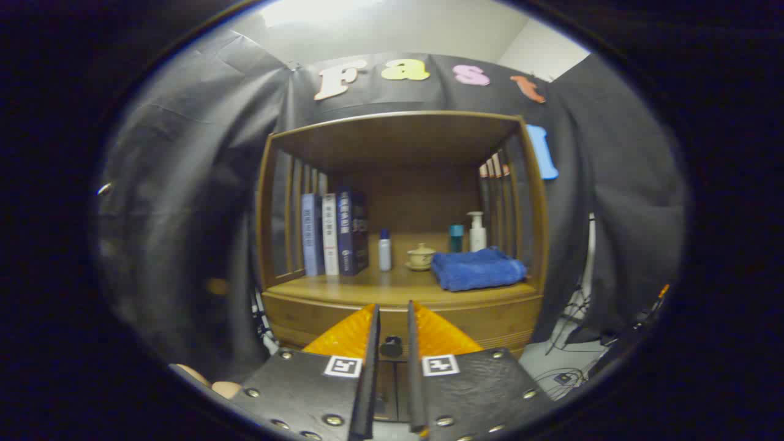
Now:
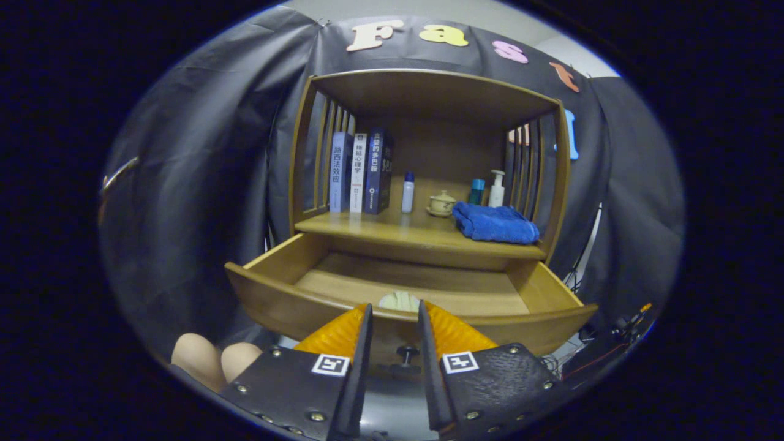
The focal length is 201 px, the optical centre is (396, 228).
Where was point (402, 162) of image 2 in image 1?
[377, 217]
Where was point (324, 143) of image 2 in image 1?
[293, 206]
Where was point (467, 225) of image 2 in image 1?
[443, 278]
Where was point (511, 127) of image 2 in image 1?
[481, 160]
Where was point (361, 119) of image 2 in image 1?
[332, 176]
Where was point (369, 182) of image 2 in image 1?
[342, 244]
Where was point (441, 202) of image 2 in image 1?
[419, 256]
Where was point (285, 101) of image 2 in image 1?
[260, 158]
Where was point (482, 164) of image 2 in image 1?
[459, 207]
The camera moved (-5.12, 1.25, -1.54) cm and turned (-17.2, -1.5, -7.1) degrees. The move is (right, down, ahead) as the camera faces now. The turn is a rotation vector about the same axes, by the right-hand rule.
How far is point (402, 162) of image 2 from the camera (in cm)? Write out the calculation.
Same point in image 1: (377, 217)
Lens distortion: too large to triangulate
Estimated depth ~ 65.5 cm
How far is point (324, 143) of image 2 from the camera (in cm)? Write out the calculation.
Same point in image 1: (293, 206)
Lens distortion: too large to triangulate
Estimated depth ~ 44.1 cm
